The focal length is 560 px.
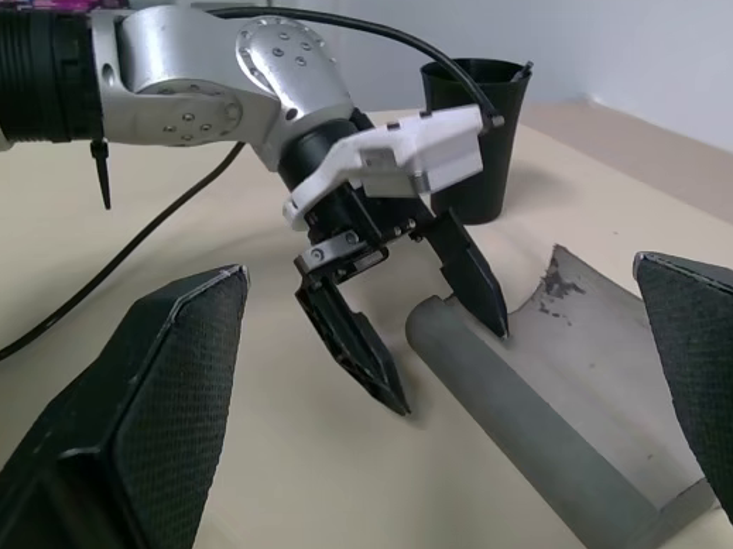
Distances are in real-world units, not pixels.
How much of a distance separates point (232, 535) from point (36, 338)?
0.174 m

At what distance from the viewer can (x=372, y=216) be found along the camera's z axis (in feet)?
0.861

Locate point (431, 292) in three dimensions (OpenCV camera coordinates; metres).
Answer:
(0.042, 0.011, 0.357)

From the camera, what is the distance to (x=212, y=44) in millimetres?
250

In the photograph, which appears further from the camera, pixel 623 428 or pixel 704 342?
pixel 623 428

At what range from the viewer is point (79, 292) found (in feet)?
1.123

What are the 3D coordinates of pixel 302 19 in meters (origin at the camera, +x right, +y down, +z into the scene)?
(-0.033, -0.136, 0.290)

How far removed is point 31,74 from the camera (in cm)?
22.8

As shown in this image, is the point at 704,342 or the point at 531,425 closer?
the point at 704,342

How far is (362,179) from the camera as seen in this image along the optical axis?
0.793 ft

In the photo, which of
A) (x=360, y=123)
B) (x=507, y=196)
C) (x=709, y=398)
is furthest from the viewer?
(x=507, y=196)

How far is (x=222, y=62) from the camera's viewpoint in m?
0.250

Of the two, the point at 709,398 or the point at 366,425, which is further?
the point at 366,425

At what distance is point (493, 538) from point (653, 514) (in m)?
0.059

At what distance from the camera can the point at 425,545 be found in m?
0.214

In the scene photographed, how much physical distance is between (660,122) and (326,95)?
24.25 inches

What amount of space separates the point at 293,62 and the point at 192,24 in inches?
1.88

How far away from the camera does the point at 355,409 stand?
274mm

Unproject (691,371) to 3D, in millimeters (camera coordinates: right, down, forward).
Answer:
(48, 14, 81)

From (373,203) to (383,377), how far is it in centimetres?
8.4

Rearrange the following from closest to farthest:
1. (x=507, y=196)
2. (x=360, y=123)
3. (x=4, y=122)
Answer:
(x=4, y=122), (x=360, y=123), (x=507, y=196)

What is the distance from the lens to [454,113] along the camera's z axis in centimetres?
21.5

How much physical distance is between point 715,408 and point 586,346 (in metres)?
0.252
